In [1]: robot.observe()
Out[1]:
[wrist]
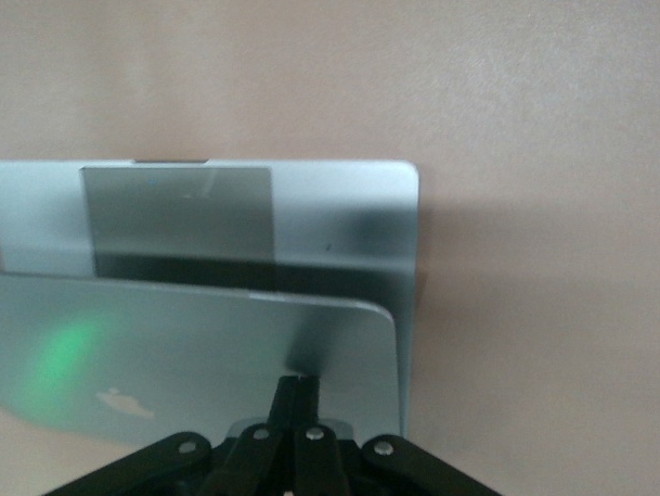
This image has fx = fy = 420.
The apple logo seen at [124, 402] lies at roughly 22.3 centimetres from the camera.
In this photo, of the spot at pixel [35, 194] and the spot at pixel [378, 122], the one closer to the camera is the spot at pixel [378, 122].
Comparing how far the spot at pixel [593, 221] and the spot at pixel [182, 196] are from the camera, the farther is the spot at pixel [182, 196].
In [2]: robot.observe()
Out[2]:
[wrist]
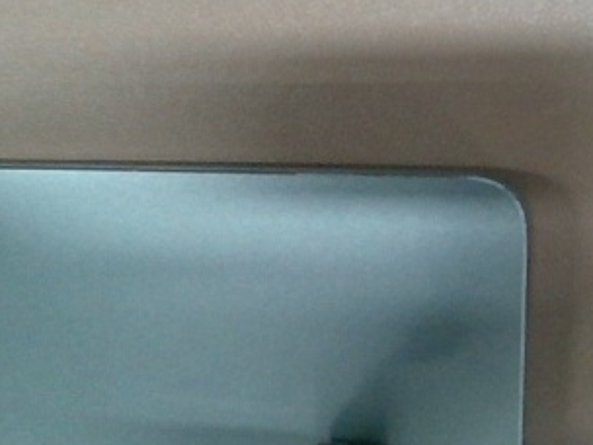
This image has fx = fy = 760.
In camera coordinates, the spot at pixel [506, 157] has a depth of 14.0 centimetres.
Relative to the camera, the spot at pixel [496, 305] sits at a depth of 14.0 centimetres.
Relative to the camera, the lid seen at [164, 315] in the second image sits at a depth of 16.6 centimetres.
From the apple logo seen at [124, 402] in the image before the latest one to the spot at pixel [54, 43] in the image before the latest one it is 23.2 centimetres.
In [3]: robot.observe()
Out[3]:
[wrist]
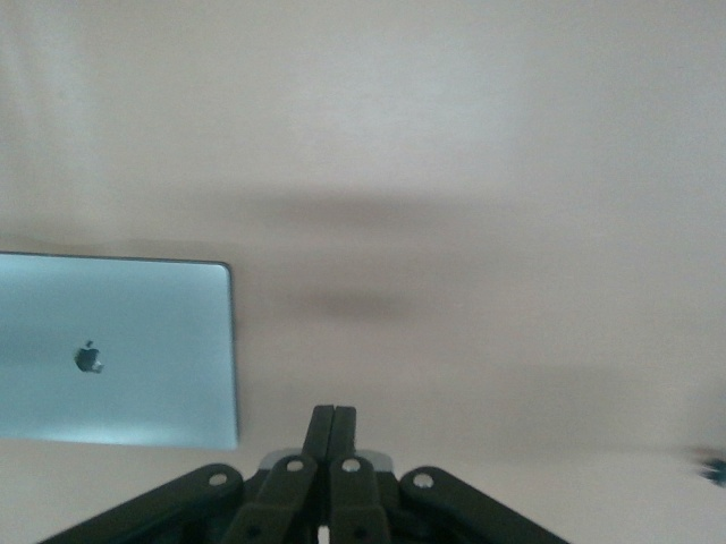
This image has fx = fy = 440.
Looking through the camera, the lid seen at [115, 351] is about 45.3 centimetres away.
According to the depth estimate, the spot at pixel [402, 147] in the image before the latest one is 14.7 centimetres from the camera.
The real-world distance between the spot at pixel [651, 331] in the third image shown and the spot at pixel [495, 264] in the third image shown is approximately 17.9 centimetres.
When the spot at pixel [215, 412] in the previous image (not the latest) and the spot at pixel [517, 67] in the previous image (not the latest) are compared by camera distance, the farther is the spot at pixel [215, 412] in the previous image (not the latest).
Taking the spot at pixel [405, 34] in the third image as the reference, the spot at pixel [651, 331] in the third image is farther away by 6.8 centimetres.
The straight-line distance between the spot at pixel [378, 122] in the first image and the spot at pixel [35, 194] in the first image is 24.6 centimetres.
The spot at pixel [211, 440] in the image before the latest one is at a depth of 17.1 centimetres.
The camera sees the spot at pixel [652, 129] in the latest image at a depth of 39.2 centimetres.
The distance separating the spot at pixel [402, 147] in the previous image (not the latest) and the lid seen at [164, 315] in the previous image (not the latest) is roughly 6.2 centimetres.
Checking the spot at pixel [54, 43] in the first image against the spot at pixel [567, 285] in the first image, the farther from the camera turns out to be the spot at pixel [54, 43] in the first image.
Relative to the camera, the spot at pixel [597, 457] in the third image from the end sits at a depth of 23.7 centimetres.
